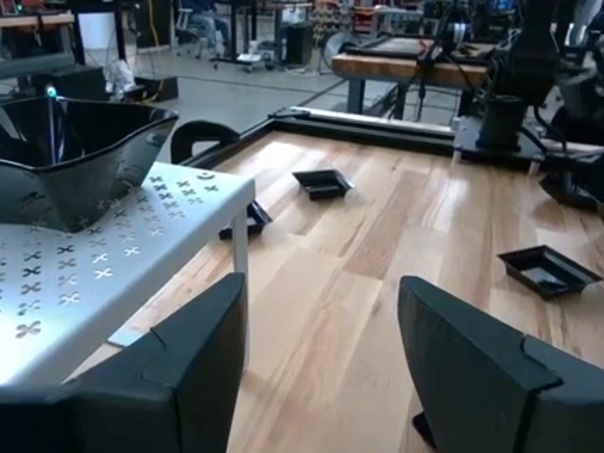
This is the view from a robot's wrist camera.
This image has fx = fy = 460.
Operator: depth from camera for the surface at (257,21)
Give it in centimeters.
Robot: 432.7
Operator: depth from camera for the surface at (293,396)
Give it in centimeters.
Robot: 27.0
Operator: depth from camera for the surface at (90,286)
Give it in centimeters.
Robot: 15.4
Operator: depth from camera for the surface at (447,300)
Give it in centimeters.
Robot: 9.2
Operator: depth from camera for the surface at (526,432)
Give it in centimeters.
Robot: 6.2
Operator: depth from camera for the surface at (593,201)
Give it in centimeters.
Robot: 51.0
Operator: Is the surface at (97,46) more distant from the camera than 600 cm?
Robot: Nope
